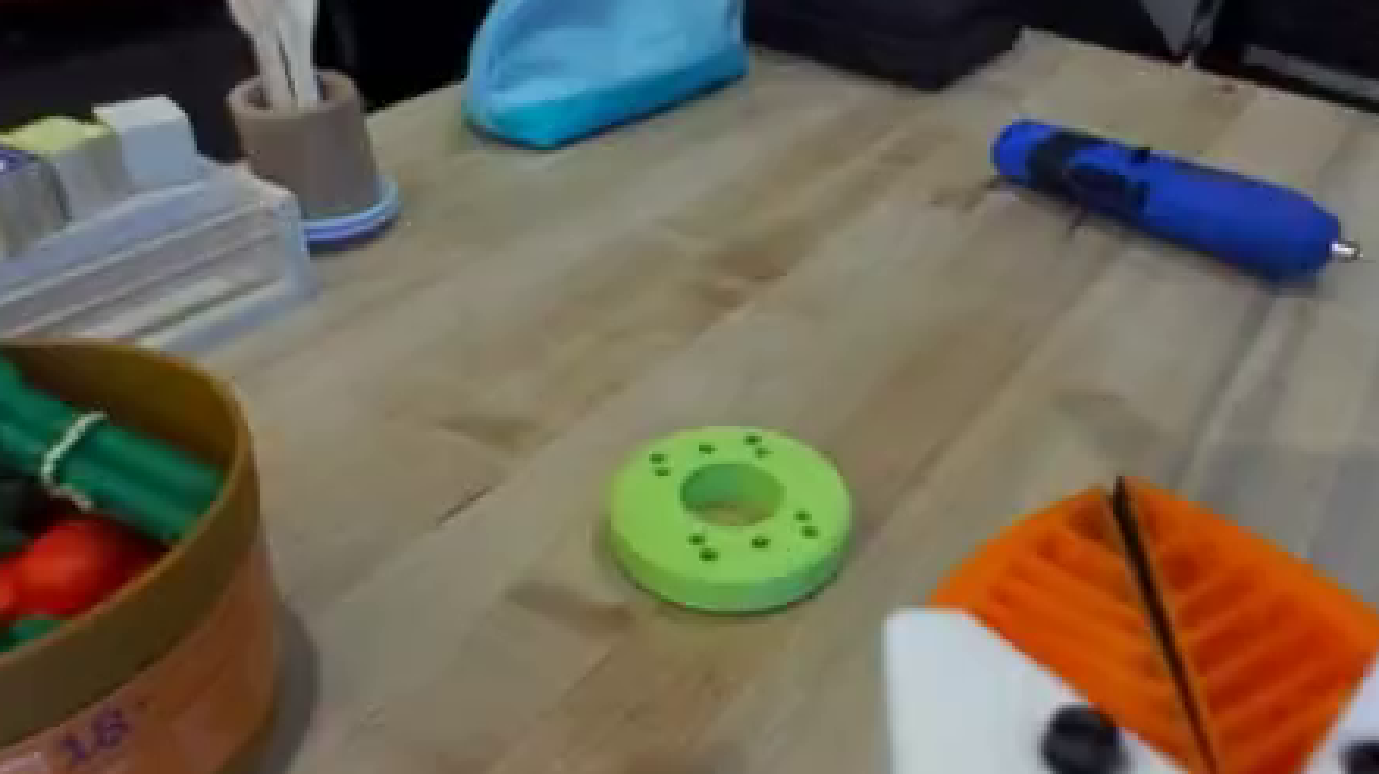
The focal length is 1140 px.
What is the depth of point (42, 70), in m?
1.456
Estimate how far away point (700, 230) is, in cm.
62.2
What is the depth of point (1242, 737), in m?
0.116
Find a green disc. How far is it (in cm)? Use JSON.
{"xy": [728, 509], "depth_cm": 43.4}
